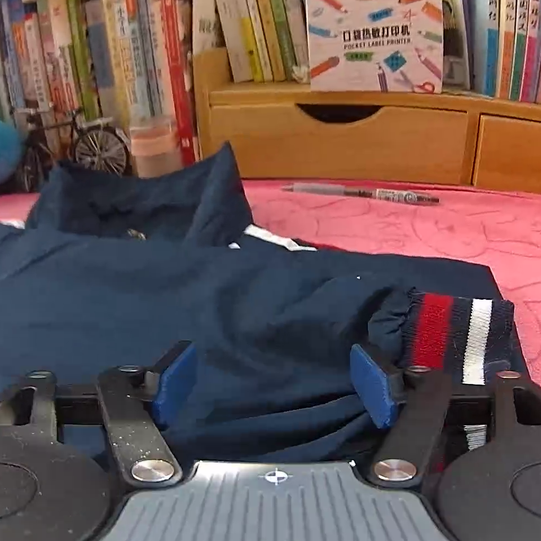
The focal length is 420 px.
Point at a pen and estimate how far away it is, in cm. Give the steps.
Position in the image: (323, 189)
Opposite edges: (287, 185), (439, 200)
Size in the image = sqrt((439 - 287)^2 + (200 - 185)^2) = 153 px
Physical size: about 13.5 cm
Depth = focal length * physical size / size in the image = 420 * 13.5 / 153 = 37.1 cm
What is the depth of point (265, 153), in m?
0.366
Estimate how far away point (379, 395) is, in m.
0.092
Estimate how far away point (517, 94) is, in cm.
31.6
